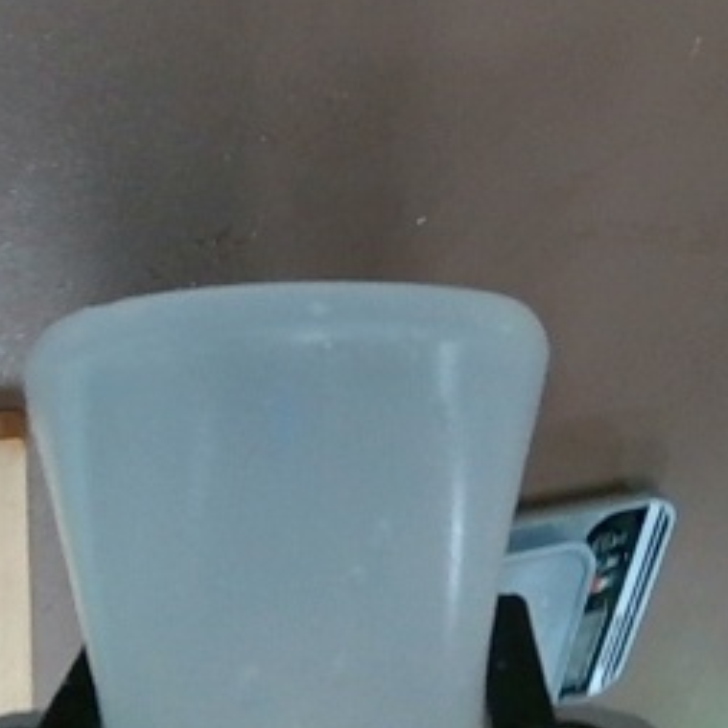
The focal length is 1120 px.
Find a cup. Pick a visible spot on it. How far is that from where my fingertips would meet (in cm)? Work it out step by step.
Where the fingertips would meet: pixel (316, 645), depth ≈ 16.4 cm
Cup: pixel (283, 464), depth ≈ 13.6 cm
Ahead = object depth − fingertip depth = 13.6 − 16.4 = -2.8 cm
Right of the fingertips ≈ -0.2 cm
Down from the fingertips ≈ -3.2 cm
Total distance = √(ahead² + right² + down²) = √((-2.8)² + (-0.2)² + (-3.2)²) = 4.3 cm
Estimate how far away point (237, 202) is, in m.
0.390
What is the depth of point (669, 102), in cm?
43.4
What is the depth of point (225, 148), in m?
0.378
